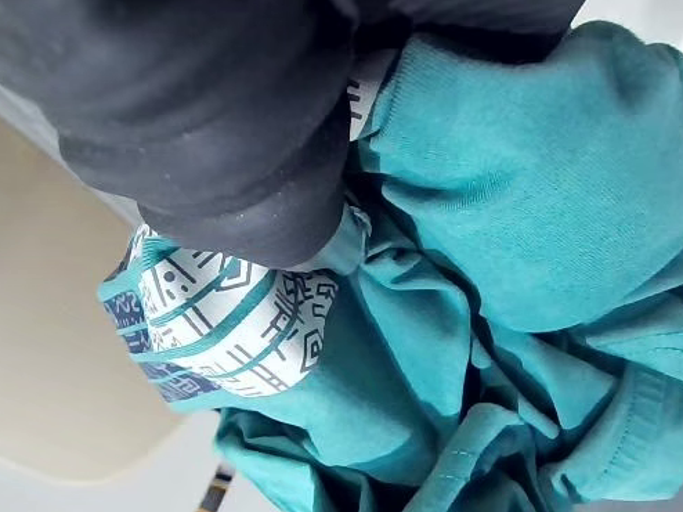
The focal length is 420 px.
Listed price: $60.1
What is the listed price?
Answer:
$60.1
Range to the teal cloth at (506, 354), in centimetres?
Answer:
11
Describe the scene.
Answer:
A crumpled teal garment or cloth with a patterned section lies on a pale surface. Dark, rounded gripper parts reach in from the top and press against the fabric. A beige shape is visible on the left.
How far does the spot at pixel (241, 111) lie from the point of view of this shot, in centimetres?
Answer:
6
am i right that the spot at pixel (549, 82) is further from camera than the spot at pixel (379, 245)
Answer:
no
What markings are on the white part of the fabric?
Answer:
It has dark geometric line designs, including dots, stripes and angular shapes.
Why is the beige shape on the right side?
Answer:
The beige shape is actually on the left side of the photo.
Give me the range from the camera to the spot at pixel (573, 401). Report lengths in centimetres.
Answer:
11
